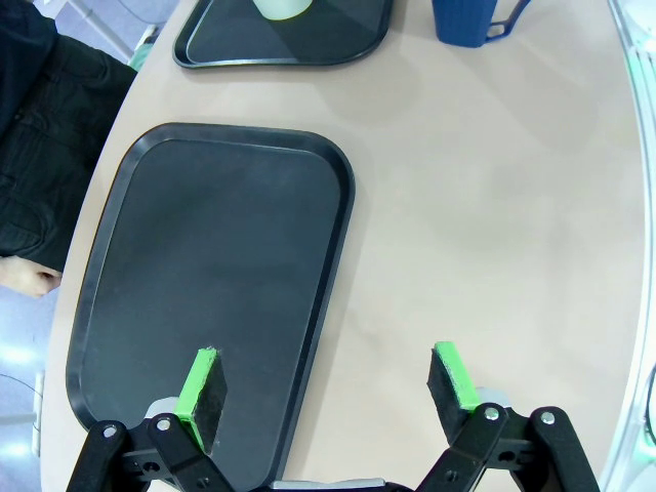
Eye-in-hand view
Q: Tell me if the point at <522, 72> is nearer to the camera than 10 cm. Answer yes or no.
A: no
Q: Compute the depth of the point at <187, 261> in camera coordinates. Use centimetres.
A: 33.0 cm
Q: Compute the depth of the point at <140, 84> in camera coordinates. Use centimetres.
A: 40.9 cm
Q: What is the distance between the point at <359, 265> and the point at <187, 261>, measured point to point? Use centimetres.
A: 16.0 cm
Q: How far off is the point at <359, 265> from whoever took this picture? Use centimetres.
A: 30.0 cm
